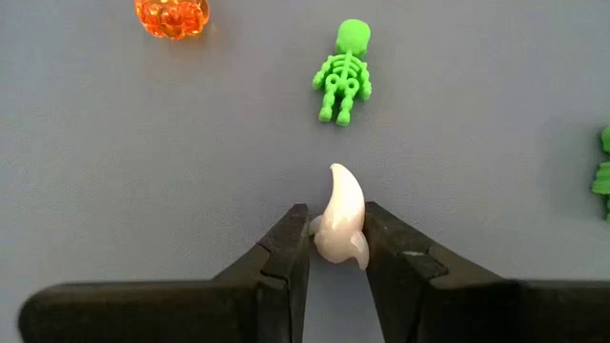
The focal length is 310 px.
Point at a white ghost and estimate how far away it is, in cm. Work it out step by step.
Pixel: (342, 227)
Endpoints: (333, 164), (341, 262)
Apparent size = sqrt((341 - 333)^2 + (262 - 164)^2) = 98 px
Real size ≈ 3.3 cm
Distance = focal length * real size / apparent size = 310 * 3.3 / 98 = 10.4 cm
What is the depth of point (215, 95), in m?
0.110
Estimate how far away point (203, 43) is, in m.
0.111
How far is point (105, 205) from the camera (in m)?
0.109
